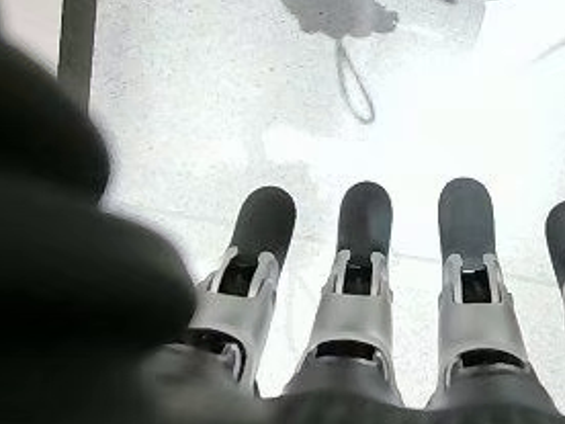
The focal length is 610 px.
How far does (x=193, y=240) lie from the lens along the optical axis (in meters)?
0.59

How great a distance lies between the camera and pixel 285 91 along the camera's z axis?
0.55 m

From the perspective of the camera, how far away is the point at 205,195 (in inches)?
22.67

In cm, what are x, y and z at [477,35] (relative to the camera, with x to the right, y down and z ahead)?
(16.9, -15.3, 50.9)

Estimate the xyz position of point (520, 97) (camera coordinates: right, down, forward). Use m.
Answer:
(0.209, -0.102, 0.512)

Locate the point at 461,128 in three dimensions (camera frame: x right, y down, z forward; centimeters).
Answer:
(15.9, -7.6, 52.6)

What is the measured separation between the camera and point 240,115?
0.56 meters

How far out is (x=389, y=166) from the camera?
54.3 centimetres

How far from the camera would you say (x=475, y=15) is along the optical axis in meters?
0.51

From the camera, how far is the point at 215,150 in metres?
0.57

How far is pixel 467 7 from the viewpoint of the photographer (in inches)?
19.94

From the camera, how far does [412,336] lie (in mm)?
569

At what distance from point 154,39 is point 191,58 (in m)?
0.04
